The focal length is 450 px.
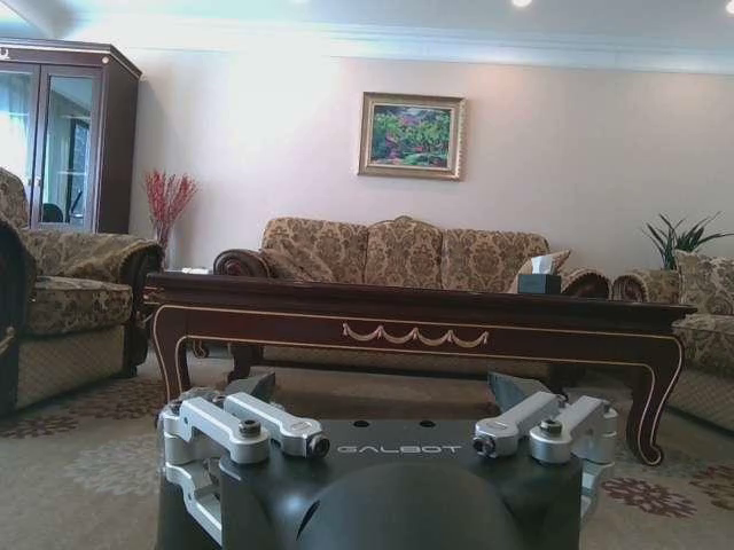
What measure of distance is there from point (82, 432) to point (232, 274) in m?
1.20

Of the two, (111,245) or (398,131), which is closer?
(111,245)

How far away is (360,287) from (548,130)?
2814 mm

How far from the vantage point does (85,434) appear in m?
1.35

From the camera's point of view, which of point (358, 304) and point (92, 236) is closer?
point (358, 304)

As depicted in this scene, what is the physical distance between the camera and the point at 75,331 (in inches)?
65.29

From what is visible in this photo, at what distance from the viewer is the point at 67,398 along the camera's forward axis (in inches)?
67.18

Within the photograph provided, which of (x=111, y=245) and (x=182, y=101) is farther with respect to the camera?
(x=182, y=101)

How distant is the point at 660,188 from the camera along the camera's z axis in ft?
11.28

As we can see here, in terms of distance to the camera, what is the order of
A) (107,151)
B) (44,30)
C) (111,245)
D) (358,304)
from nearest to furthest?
(358,304)
(111,245)
(107,151)
(44,30)

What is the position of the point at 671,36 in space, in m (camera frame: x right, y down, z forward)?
(2.338, -1.825, 3.359)

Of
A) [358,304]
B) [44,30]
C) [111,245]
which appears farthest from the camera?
[44,30]

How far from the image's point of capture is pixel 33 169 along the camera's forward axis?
3136 millimetres

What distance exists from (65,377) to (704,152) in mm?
4359

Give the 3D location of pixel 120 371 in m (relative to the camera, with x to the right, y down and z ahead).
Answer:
(-1.081, 0.424, 2.005)

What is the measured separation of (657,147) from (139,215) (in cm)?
408.3

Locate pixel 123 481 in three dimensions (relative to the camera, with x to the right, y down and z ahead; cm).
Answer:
(-57.6, 49.5, 107.6)

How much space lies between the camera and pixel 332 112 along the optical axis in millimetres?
3504

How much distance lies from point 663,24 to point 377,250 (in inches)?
104.58

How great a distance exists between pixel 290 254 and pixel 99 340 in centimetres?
116.9

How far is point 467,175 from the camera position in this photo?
3.48 metres

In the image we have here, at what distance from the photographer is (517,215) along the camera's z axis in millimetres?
3464

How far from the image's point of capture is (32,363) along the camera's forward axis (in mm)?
1454
